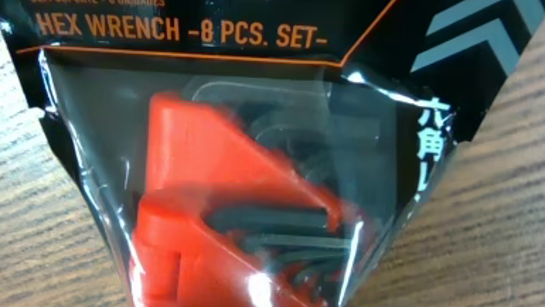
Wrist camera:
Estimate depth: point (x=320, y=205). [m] approximately 0.076 m
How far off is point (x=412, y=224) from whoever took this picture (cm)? approximately 9.3 cm
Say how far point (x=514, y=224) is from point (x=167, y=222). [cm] approximately 6.7 cm
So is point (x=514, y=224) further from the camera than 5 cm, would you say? yep
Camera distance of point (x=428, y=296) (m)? approximately 0.099 m
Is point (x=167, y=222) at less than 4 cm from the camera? nope
